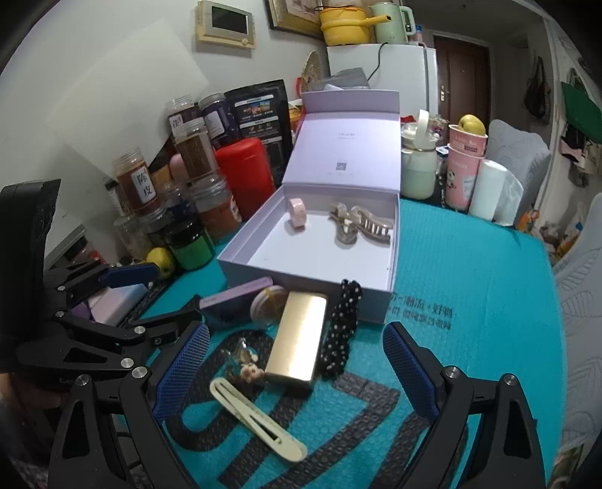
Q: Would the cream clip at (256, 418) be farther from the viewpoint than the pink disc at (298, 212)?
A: no
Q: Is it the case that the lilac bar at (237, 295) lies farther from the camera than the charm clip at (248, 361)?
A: yes
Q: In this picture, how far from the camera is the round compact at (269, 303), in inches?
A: Approximately 10.1 in.
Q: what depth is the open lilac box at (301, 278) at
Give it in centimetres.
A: Close to 25.5 cm.
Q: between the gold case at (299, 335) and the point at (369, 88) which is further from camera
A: The point at (369, 88).
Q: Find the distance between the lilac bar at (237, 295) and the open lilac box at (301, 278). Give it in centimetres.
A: I get 7.5 cm.
